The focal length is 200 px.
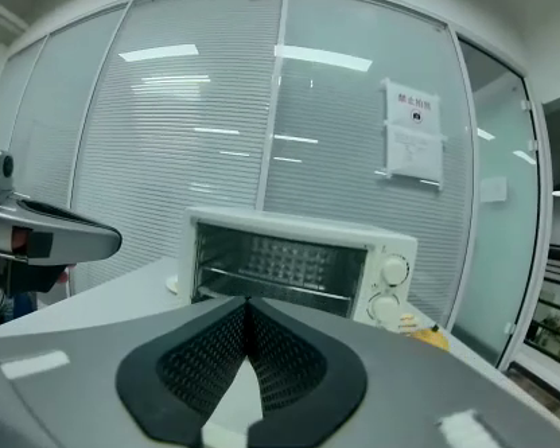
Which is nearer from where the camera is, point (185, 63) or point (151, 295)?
point (151, 295)

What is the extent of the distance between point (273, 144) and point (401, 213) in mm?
639

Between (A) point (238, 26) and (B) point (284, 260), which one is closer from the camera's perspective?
(B) point (284, 260)

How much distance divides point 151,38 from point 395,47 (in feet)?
4.414

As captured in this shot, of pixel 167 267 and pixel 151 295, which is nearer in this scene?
pixel 151 295

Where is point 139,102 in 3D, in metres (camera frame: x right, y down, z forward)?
(-0.693, -0.600, 0.755)

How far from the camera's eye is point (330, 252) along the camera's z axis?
0.562m

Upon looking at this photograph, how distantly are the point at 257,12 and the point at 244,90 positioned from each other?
51.8 cm

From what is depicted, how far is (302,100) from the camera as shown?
798 millimetres

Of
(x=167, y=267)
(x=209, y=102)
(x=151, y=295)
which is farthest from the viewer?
(x=209, y=102)

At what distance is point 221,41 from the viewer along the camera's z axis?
0.744 m

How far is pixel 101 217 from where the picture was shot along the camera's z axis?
0.804 m

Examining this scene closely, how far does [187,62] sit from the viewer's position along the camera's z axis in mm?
747

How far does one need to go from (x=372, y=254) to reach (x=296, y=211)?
0.542 meters

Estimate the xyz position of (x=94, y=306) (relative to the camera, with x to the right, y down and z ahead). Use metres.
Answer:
(-0.419, 0.207, 0.346)

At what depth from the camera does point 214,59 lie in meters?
0.754

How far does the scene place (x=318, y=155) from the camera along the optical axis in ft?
2.702

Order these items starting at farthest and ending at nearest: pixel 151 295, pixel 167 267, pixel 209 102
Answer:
pixel 209 102 → pixel 167 267 → pixel 151 295

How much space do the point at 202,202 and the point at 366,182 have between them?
70.9cm

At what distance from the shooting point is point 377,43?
2.542 feet

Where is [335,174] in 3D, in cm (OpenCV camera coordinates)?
(23.8, -20.5, 83.3)

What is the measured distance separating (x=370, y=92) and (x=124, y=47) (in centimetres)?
139.5

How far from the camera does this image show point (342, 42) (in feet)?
2.532
